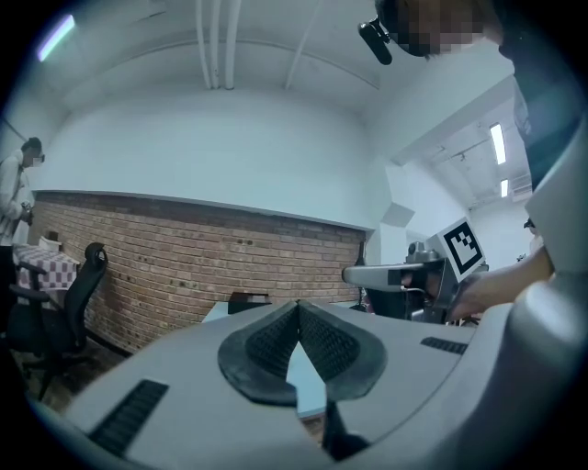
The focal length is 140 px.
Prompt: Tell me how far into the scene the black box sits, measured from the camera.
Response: 708 millimeters

